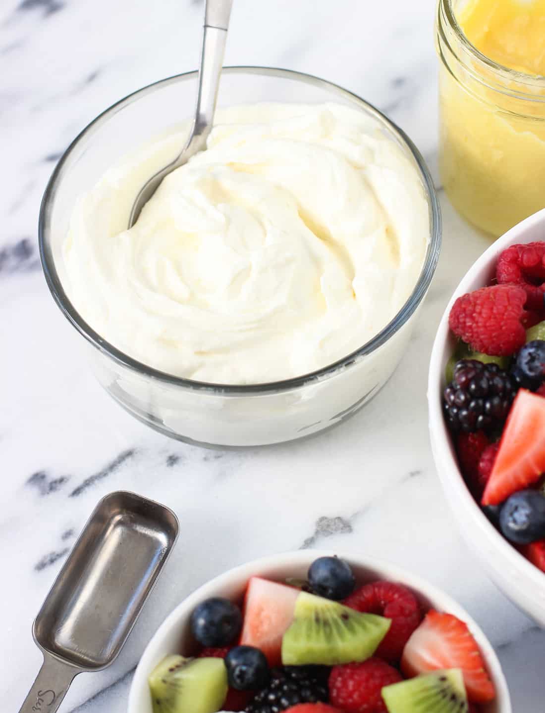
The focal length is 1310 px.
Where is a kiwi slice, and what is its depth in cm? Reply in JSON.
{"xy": [331, 633], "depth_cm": 36.2}
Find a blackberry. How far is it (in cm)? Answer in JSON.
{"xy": [478, 396], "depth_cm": 37.1}
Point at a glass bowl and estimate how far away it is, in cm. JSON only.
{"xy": [188, 395], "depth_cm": 40.8}
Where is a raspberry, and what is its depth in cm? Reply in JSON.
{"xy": [491, 319], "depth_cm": 37.6}
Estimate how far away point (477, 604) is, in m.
0.422
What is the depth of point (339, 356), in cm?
41.8
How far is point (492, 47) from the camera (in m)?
0.462
